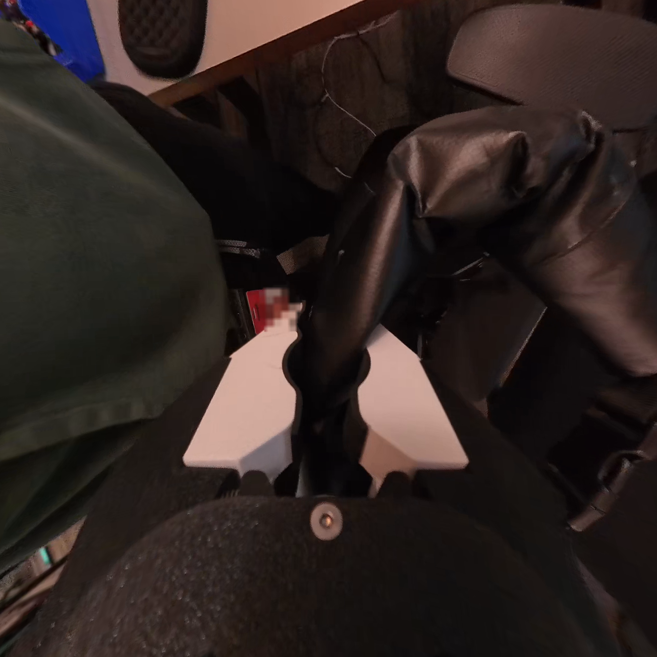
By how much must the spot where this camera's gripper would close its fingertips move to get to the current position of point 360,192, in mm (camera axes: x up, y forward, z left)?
(237, 358, -59)

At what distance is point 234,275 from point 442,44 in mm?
1131

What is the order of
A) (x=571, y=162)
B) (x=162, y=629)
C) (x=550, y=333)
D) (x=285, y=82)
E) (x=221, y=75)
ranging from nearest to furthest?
(x=162, y=629) → (x=571, y=162) → (x=221, y=75) → (x=550, y=333) → (x=285, y=82)

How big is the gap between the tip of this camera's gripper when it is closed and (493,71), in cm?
39.1

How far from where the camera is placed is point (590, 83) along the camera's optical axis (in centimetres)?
30.9

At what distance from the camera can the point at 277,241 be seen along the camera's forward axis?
42.3cm

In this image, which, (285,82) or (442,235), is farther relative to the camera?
(285,82)

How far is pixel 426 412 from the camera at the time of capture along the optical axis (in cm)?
7.5

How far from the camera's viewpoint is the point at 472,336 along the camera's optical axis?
471mm

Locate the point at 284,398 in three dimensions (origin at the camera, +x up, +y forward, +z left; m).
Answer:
(-0.020, 0.079, 0.012)

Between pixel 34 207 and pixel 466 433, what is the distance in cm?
21.7

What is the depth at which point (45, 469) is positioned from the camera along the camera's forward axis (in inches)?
5.72

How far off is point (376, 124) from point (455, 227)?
1.119 meters

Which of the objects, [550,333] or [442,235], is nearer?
[442,235]

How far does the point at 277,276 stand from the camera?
342mm

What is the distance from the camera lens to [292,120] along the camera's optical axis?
1043 mm

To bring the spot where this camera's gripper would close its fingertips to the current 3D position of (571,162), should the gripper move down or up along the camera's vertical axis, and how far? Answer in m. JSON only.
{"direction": "up", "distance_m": 0.045}

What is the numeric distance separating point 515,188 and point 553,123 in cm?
2.3

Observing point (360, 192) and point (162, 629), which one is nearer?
point (162, 629)

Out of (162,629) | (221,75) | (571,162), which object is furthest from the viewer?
(221,75)

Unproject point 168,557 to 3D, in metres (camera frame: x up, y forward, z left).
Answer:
(-0.037, 0.045, 0.026)

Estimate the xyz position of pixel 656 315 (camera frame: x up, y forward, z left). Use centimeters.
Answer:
(0.6, 12.9, -15.4)

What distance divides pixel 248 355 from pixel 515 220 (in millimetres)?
125

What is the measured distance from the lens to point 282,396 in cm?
8.0

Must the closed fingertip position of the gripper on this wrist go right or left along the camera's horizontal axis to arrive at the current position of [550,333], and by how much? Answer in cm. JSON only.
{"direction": "right", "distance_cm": 36.9}

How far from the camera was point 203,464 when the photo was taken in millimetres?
63

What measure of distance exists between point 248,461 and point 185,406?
0.086 feet
